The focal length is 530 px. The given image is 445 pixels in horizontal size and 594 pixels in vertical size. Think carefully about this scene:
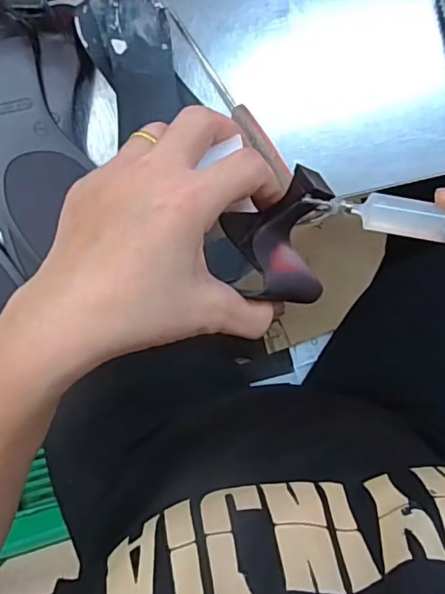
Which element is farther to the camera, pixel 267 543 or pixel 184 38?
pixel 184 38

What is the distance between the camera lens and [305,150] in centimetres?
41.9

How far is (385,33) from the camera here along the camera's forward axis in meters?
0.42

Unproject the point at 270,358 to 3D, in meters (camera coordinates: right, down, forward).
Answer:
(0.057, 0.073, 0.622)

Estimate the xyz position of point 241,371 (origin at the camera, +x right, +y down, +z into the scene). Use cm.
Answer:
(2.2, 8.5, 60.4)

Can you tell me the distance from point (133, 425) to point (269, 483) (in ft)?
0.74

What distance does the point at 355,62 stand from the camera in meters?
0.41

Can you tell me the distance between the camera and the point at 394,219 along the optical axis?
0.824 ft

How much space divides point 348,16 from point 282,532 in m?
0.38

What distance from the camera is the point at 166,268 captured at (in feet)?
0.75

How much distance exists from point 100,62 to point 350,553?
0.36 m

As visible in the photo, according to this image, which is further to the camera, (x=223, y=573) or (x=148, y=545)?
(x=148, y=545)

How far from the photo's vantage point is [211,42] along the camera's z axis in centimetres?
41.7

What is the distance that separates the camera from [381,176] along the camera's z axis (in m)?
0.43

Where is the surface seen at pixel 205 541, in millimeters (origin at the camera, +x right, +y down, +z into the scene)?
(-7, 109, 236)

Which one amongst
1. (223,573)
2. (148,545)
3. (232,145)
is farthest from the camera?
(232,145)

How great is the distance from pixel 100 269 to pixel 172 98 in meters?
0.23

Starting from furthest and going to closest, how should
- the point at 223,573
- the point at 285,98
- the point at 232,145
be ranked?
the point at 285,98 → the point at 232,145 → the point at 223,573

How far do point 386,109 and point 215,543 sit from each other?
342 millimetres

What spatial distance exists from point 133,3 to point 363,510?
0.37m

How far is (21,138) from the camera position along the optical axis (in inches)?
15.76

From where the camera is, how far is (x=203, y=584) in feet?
0.71

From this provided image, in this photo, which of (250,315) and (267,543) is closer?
(267,543)
